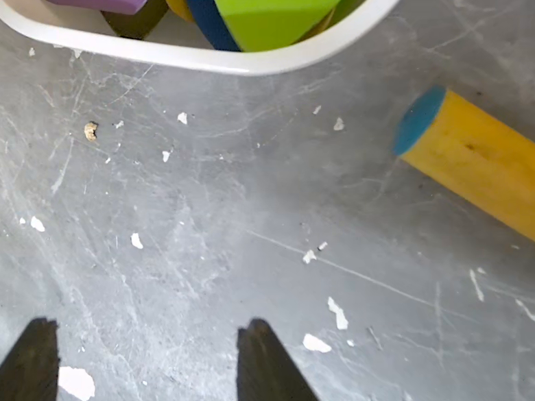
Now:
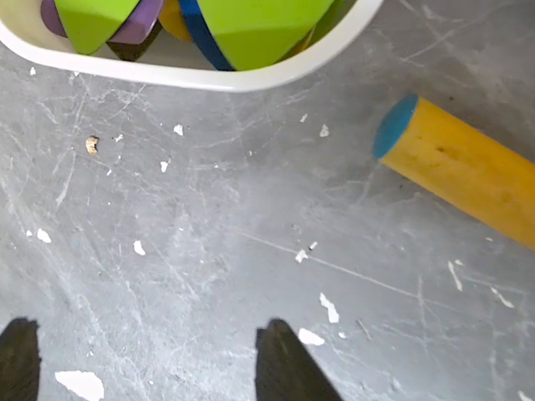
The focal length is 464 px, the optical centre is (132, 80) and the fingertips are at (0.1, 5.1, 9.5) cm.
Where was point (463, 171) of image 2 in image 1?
[494, 171]
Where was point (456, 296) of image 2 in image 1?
[477, 307]
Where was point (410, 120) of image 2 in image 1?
[436, 114]
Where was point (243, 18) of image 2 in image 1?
out of view
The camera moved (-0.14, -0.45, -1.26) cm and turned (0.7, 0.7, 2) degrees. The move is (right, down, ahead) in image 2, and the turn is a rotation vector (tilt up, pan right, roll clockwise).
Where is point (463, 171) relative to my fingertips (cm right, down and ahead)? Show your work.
Match in image 1: (494, 171)
Lens distortion: small
With the camera's turn undone = (494, 171) rotated by (-0.7, -0.7, -2) degrees = (489, 163)
Shift in x = 489 − 463 = 26 px
Pixels from centre = 489 − 132 = 357 px
Depth = (focal length × move right − pixels from centre × move ahead) / shift = (464 × (-0.14) − 357 × (-1.26)) / 26 = (-64.96 − (-449.82)) / 26 = 384.86 / 26 = 14.8 cm
Right of the camera ≈ 10.6 cm
Down from the camera ≈ 2.7 cm
Offset = (right, down, depth) − fingertips = (10.6, 2.7, 14.8) − (0.1, 5.1, 9.5) = (10.5, -2.4, 5.3) cm
Is that point where the fingertips would close? no
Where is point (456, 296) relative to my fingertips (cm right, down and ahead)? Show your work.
Match in image 1: (477, 307)
Lens distortion: small
With the camera's turn undone = (477, 307) rotated by (-0.7, -0.7, -2) degrees = (478, 300)
Shift in x = 478 − 456 = 22 px
Pixels from centre = 478 − 132 = 346 px
Depth = (focal length × move right − pixels from centre × move ahead) / shift = (464 × (-0.14) − 346 × (-1.26)) / 22 = (-64.96 − (-435.96)) / 22 = 371 / 22 = 16.9 cm
Right of the camera ≈ 11.8 cm
Down from the camera ≈ 7.4 cm
Offset = (right, down, depth) − fingertips = (11.8, 7.4, 16.9) − (0.1, 5.1, 9.5) = (11.7, 2.3, 7.4) cm
Is that point where the fingertips would close? no
